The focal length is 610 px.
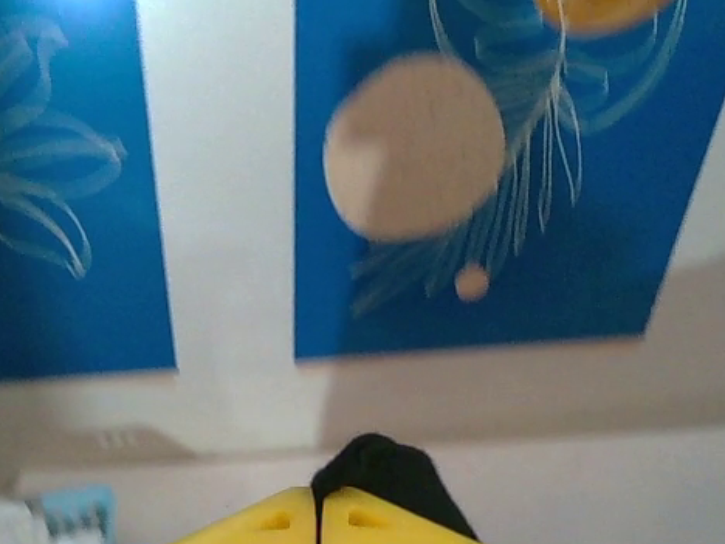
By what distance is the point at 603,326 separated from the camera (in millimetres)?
719

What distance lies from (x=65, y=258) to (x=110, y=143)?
0.120 metres

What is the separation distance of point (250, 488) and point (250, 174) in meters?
0.344

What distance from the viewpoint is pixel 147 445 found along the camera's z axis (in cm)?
66.4

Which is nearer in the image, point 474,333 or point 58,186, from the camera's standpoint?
point 58,186

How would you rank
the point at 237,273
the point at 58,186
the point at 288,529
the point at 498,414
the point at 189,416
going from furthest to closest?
the point at 498,414
the point at 189,416
the point at 237,273
the point at 58,186
the point at 288,529

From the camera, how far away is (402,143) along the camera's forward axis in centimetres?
56.4

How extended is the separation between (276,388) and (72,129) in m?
0.335

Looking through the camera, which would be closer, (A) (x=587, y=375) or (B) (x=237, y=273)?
(B) (x=237, y=273)

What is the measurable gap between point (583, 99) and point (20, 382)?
0.615 m

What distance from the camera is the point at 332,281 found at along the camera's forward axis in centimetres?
61.6

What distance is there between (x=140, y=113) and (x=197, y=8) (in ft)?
0.317

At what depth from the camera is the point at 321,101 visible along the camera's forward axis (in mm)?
529

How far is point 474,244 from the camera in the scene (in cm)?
63.1

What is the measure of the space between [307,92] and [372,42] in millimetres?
67

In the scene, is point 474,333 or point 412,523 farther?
point 474,333

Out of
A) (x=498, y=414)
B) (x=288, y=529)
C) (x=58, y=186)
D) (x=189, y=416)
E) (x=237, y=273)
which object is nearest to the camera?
(x=288, y=529)

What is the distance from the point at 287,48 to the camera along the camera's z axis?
0.503 meters

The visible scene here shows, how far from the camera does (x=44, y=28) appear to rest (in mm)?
454

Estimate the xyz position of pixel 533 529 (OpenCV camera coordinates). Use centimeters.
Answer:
(17.7, 26.7, 63.7)

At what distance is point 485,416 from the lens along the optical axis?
0.748 metres

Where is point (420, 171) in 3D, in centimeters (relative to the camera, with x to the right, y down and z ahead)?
(5.3, -9.4, 58.0)

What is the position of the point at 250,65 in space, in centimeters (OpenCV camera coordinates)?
(-9.3, -17.0, 50.3)
